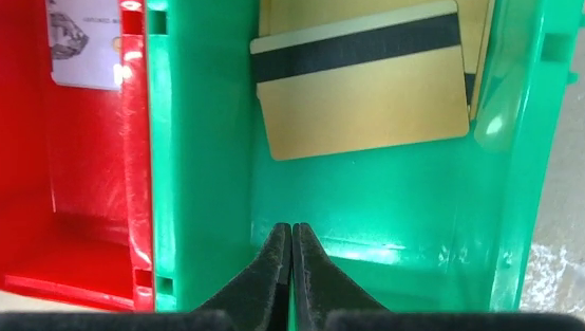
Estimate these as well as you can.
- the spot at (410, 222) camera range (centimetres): 21
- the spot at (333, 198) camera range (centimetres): 22
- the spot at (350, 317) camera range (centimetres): 3
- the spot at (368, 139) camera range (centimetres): 20
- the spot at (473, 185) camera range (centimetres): 18
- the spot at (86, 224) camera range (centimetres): 26
